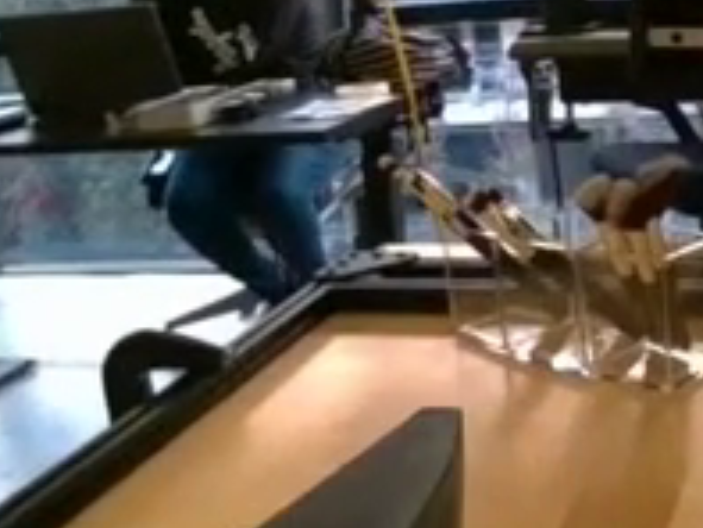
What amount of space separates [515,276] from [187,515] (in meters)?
0.25

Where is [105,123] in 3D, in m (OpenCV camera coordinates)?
(-0.481, -0.282, 2.406)

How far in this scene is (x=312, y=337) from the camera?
794 millimetres

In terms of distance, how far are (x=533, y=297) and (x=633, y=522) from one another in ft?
0.73

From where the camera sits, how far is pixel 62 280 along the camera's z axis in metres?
3.96

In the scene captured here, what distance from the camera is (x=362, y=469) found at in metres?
0.09

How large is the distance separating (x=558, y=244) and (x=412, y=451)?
60.3 cm

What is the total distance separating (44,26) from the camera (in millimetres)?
2482

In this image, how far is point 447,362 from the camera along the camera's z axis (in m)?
0.71

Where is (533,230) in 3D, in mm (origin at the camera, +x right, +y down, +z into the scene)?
(112, -21, 699)

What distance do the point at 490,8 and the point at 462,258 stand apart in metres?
2.44

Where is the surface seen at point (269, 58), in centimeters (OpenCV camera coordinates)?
(-16.4, -43.3, 248.8)

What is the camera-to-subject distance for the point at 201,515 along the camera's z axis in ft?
1.86

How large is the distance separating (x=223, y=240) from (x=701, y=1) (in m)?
2.08

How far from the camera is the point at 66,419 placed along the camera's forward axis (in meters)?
3.04

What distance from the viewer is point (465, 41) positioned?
3.14 m

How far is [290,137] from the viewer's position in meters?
2.08
